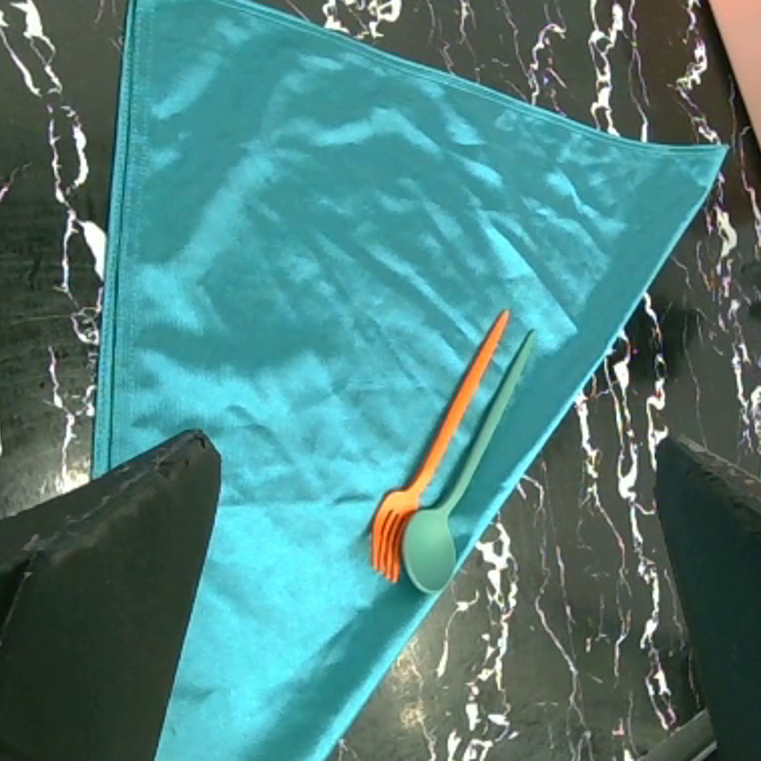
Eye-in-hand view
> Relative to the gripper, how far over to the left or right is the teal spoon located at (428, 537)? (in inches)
Something like 0.4 in to the left.
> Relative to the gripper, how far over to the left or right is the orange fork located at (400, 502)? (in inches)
Something like 1.0 in to the left.
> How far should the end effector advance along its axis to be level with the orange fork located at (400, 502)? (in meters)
About 0.126 m along the axis.
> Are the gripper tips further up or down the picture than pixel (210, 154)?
In the picture, the gripper tips appear further down.
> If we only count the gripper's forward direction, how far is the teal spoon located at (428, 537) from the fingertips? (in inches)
Looks like 4.5 in.
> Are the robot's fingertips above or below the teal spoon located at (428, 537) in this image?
In the image, the robot's fingertips are above the teal spoon located at (428, 537).
